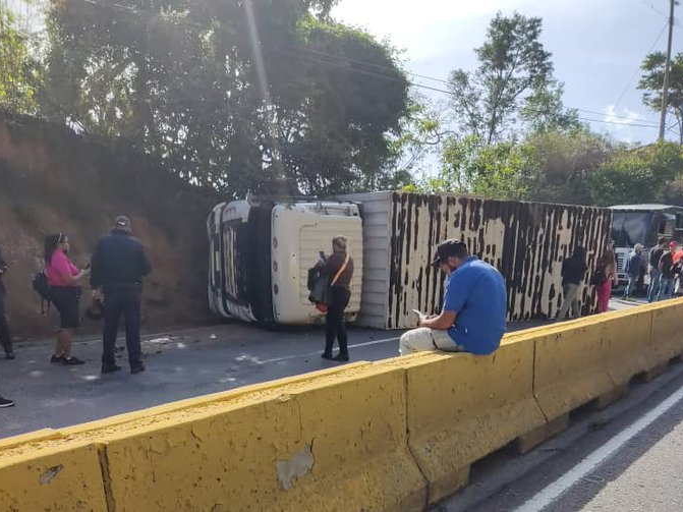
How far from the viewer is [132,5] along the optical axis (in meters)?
12.0

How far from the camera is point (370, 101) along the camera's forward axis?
17.1 m

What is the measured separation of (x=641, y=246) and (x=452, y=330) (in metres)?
15.0

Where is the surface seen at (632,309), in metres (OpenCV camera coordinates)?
(3.46, 0.64, 6.68)

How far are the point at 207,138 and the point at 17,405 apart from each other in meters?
8.27

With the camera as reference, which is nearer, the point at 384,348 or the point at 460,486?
the point at 460,486

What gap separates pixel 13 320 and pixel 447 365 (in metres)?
8.30

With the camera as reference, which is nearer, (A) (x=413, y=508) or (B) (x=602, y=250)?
(A) (x=413, y=508)

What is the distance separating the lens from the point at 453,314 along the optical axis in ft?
14.0

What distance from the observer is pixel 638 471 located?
13.5 feet

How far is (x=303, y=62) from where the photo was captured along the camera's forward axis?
14.0 metres

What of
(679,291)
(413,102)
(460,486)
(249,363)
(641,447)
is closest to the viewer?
(460,486)

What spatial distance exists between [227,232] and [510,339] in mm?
6964

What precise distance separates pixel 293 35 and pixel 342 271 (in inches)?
324

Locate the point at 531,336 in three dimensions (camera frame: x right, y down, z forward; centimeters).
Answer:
(162, 68, 477)

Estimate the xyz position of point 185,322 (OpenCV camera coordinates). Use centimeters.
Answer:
(-323, 137, 1163)

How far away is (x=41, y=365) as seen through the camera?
23.9 feet

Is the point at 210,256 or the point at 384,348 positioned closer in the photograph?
the point at 384,348

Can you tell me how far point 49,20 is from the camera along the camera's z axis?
40.2 ft

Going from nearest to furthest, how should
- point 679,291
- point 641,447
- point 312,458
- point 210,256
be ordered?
point 312,458 < point 641,447 < point 210,256 < point 679,291

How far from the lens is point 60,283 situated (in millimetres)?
7016

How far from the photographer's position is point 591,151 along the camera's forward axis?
111 ft

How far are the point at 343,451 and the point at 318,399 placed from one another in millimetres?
381
